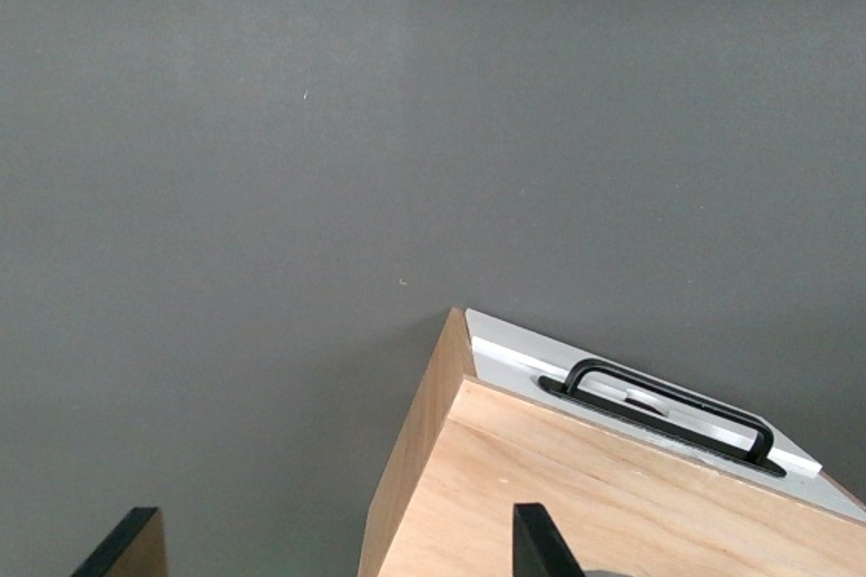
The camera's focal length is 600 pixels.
Operator: In a left-to-right mirrored copy of this picture, which half holds the part of the light wooden box near (707, 536): right or left? Answer in JSON.
Robot: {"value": "left"}
Operator: To separate the black handle near (763, 443) from the gripper, is it good advice to move the black handle near (763, 443) toward the camera image's right? Answer in JSON.
Robot: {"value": "yes"}
Operator: Does the right side of the frame lie nearer to the black handle near (763, 443) than the left side does? Answer in JSON.
Robot: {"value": "yes"}
